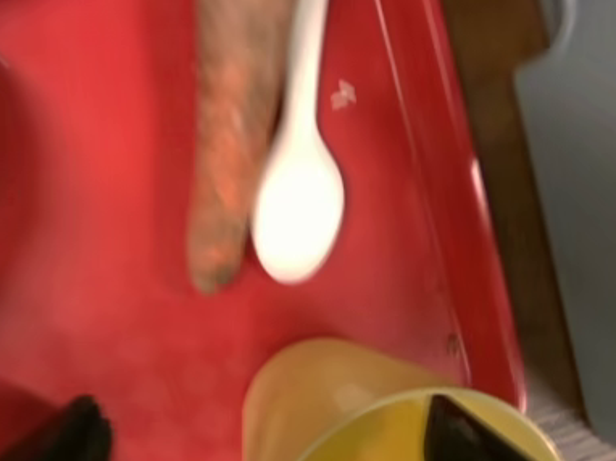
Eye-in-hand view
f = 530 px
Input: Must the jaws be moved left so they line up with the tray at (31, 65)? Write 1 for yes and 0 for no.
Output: 1
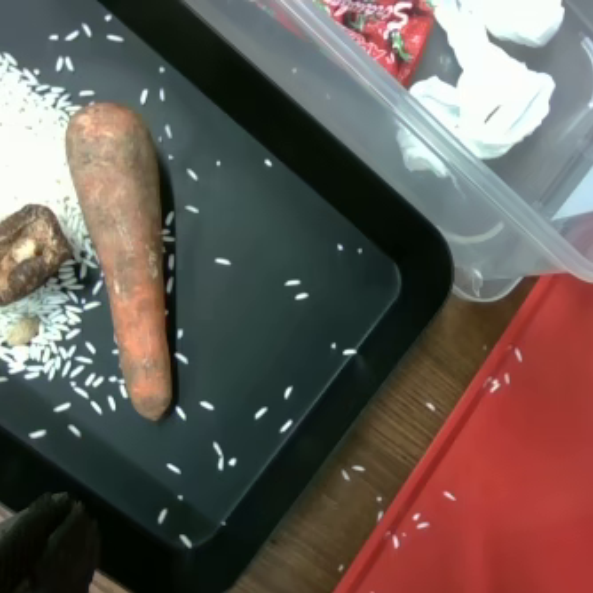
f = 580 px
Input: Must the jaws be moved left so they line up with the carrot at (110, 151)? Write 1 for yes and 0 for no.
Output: 1
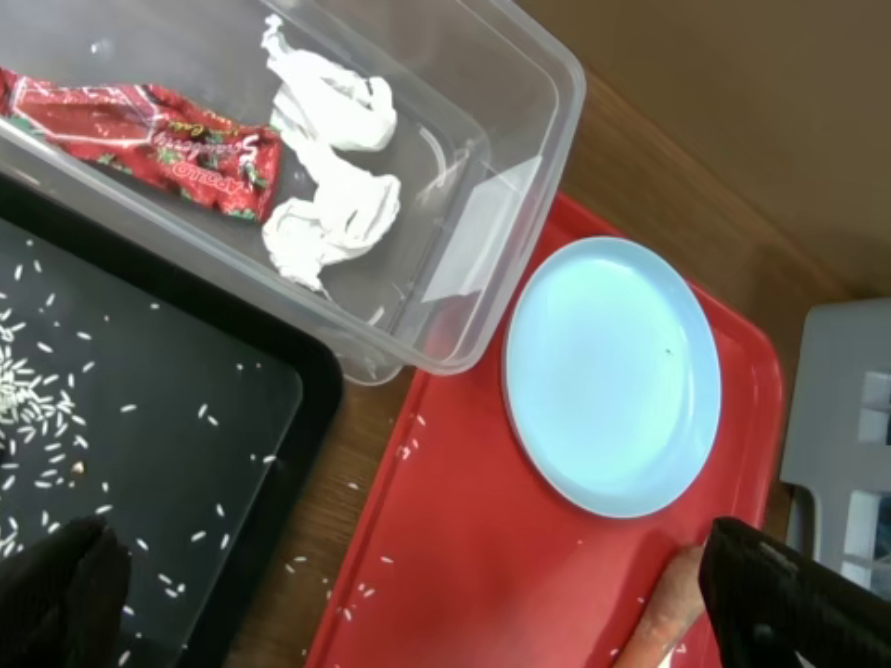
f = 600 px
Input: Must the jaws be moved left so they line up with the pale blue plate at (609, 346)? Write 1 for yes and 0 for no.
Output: 0
